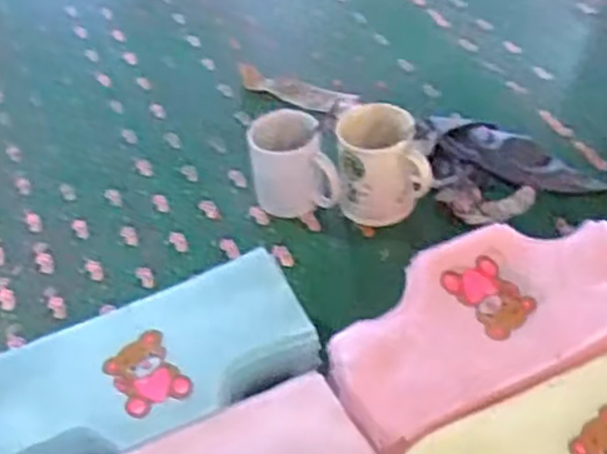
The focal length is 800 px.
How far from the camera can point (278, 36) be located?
4.225ft

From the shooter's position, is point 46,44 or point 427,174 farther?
point 46,44

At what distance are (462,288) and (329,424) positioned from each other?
0.627 feet

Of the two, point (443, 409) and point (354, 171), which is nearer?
point (443, 409)

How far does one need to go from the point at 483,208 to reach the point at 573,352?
0.285m

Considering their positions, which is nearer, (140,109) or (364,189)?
(364,189)

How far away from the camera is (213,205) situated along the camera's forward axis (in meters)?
1.000

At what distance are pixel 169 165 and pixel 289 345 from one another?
16.51 inches

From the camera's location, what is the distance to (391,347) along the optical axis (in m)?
0.718

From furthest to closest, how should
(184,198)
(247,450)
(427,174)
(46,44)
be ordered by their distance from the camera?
(46,44) > (184,198) > (427,174) > (247,450)

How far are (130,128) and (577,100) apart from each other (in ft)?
2.018

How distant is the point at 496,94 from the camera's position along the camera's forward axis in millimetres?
1116

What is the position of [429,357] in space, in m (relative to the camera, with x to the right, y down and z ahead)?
(0.113, 0.117, 0.709)

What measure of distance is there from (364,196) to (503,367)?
0.958 feet

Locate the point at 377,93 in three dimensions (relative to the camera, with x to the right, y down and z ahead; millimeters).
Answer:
(104, -187, 1155)

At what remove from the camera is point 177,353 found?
0.731 metres

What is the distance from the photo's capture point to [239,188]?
40.41 inches

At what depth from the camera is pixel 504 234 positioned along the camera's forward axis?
78.9cm

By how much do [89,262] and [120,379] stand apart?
26.5 centimetres

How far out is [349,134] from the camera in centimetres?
93.1

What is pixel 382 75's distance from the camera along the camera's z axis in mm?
1180

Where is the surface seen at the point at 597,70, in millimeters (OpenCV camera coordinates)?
(410, -216, 1147)

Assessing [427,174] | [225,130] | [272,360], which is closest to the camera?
[272,360]
